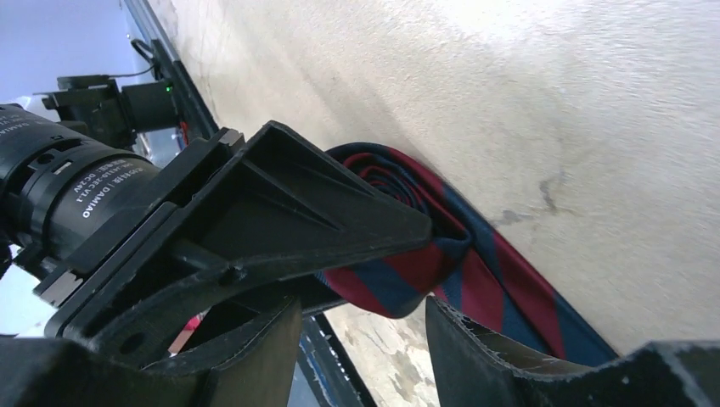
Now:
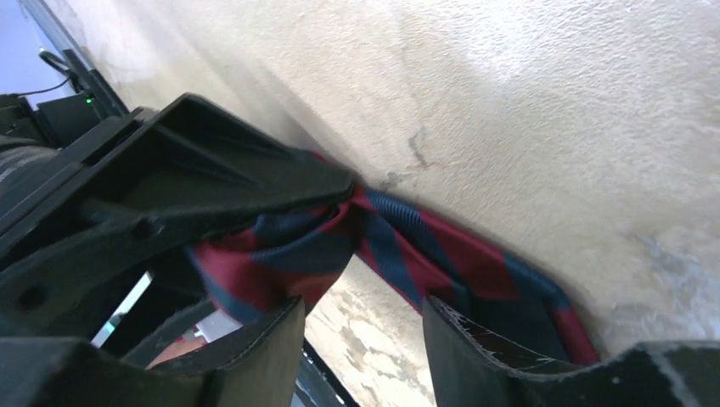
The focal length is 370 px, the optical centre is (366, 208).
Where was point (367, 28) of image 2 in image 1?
[520, 66]
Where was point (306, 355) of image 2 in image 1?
[344, 371]
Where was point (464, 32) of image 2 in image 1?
[645, 87]
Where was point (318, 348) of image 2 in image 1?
[360, 368]
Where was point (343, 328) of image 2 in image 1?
[398, 353]
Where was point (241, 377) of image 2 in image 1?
on the gripper
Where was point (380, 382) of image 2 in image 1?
out of view
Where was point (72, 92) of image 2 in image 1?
[153, 79]
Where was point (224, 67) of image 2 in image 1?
[331, 79]
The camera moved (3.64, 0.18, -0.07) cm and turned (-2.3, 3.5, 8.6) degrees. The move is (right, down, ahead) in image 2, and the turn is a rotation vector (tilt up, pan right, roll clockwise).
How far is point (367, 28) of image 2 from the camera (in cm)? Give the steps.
Match in image 1: (520, 66)
Lens distortion: small
Without the rotation = (520, 66) rotated by (2.3, -3.5, -8.6) degrees = (473, 32)
Parallax in x = 473 - 367 = 106 px
Pixels from centre = 473 - 366 = 107 px
Depth = (focal length * move right - pixels from centre * move ahead) / parallax = (370 * 3.64 - 107 * (-0.07)) / 106 = (1346.8 - (-7.49)) / 106 = 1354.29 / 106 = 12.8 cm
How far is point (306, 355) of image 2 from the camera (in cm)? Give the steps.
Match in image 1: (344, 371)
Lens distortion: small
Without the rotation = (344, 371) rotated by (2.3, -3.5, -8.6) degrees = (345, 357)
Parallax in x = 345 - 306 = 39 px
Pixels from centre = 345 - 366 = -21 px
Depth = (focal length * move right - pixels from centre * move ahead) / parallax = (370 * 3.64 - (-21) * (-0.07)) / 39 = (1346.8 - 1.47) / 39 = 1345.33 / 39 = 34.5 cm
